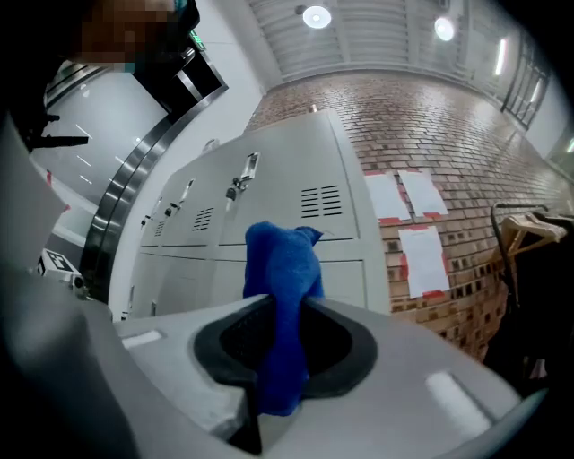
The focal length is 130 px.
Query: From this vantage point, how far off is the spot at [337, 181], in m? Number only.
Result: 0.235
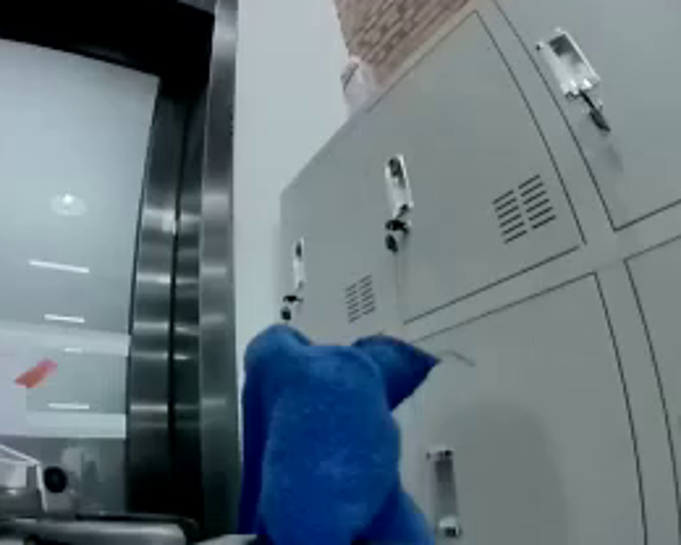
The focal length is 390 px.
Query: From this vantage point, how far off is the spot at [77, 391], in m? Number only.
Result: 0.696
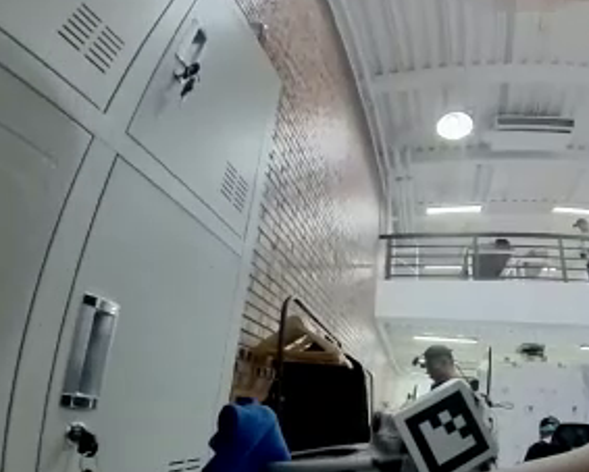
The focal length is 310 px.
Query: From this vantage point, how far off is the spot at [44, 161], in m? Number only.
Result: 0.230
